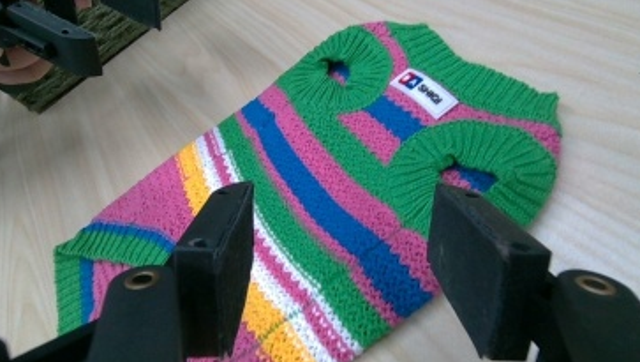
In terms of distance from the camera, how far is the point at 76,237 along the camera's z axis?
0.740ft

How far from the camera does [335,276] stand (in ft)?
0.528

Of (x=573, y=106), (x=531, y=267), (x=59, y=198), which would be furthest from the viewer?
(x=59, y=198)

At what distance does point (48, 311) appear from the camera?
0.218 metres

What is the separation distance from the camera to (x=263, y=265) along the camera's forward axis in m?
0.177

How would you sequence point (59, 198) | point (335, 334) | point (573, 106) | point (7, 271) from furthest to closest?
point (59, 198) > point (7, 271) > point (573, 106) > point (335, 334)

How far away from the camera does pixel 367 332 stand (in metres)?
0.146

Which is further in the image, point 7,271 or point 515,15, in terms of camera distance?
point 7,271

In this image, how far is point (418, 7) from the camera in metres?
0.249

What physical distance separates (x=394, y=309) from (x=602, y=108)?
0.419 ft

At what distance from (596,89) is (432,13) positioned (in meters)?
0.105

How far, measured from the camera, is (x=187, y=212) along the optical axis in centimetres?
20.9

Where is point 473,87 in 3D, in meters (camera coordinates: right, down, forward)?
(0.075, -0.046, 0.191)

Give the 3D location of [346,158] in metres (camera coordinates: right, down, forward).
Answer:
(0.013, -0.012, 0.196)

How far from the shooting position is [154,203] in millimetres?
221

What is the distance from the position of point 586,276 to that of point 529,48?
17.1 cm

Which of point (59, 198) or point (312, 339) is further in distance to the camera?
point (59, 198)

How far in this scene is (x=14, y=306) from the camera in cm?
23.0

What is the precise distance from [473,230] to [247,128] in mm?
172

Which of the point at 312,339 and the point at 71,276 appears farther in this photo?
the point at 71,276

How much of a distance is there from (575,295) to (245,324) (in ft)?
0.430

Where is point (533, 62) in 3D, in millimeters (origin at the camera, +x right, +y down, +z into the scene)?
(108, -60, 198)

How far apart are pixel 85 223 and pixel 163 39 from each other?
0.614 ft
